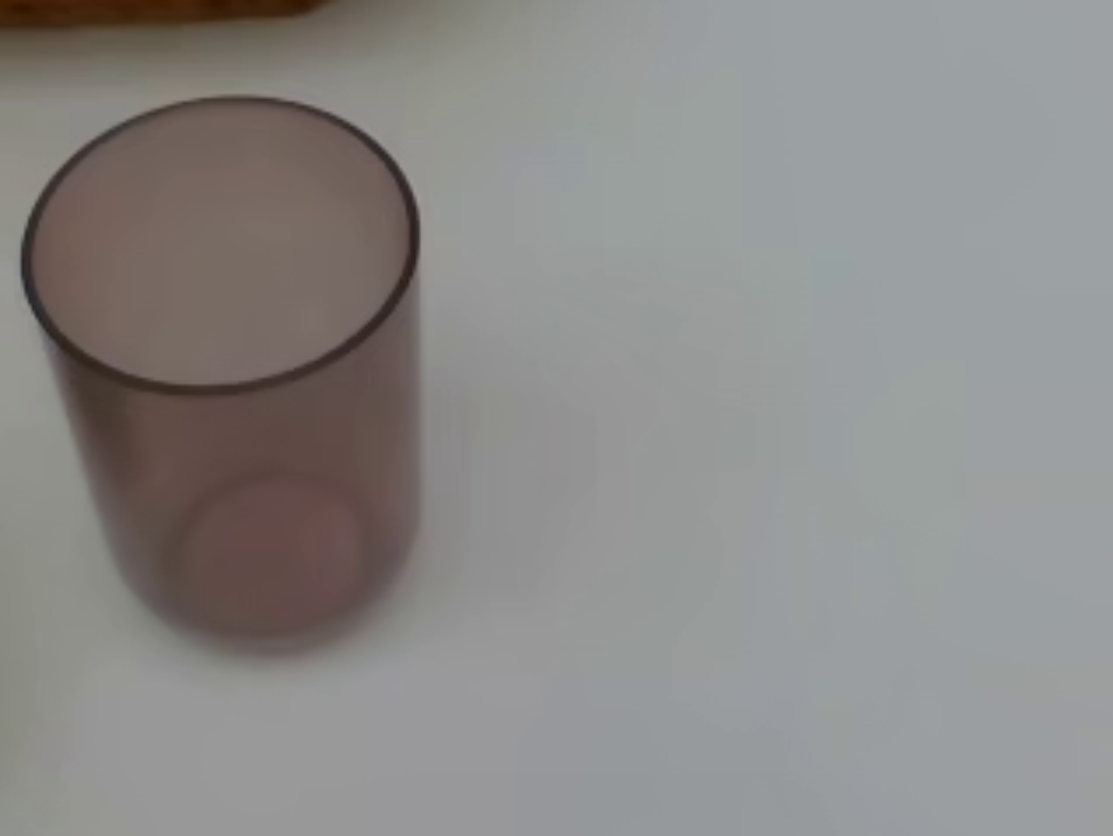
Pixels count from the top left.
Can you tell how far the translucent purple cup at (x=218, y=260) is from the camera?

40.8 centimeters

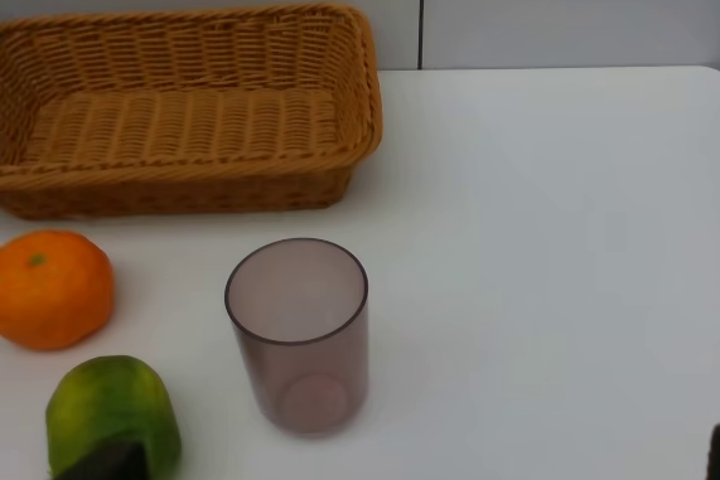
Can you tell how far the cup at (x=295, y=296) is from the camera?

40.8 centimeters

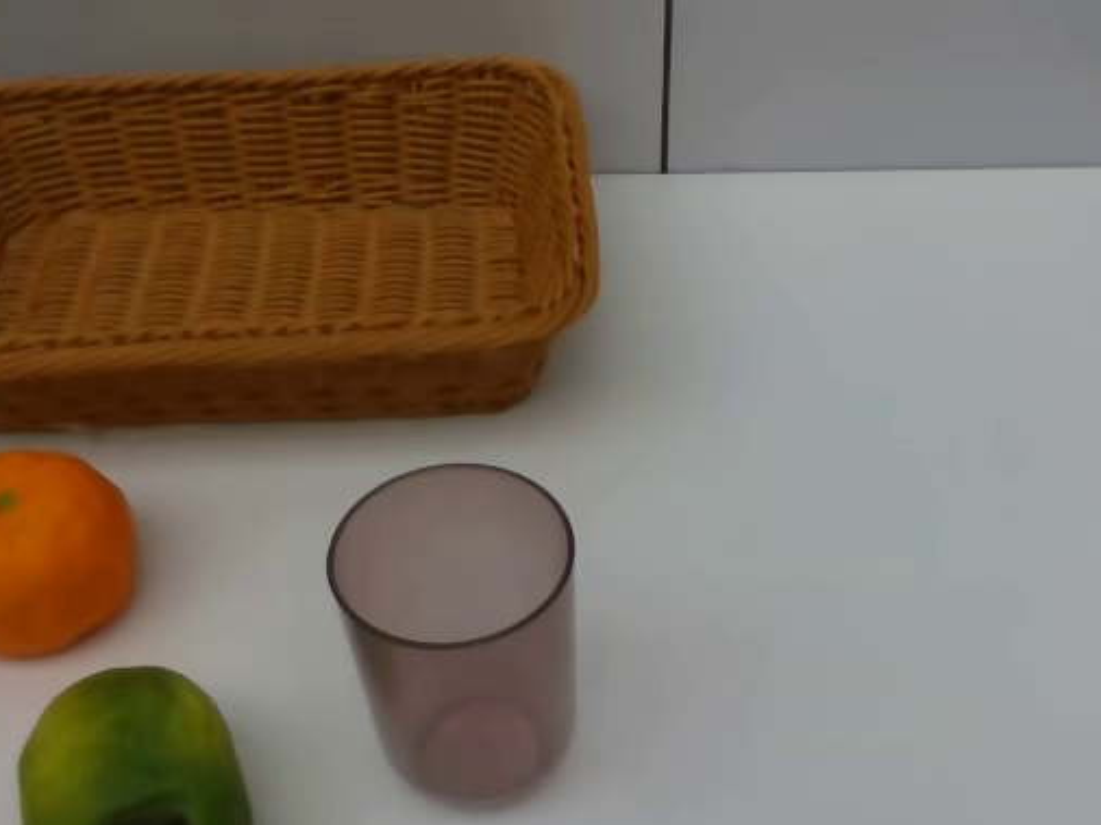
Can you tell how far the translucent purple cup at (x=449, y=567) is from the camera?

40.8 centimeters

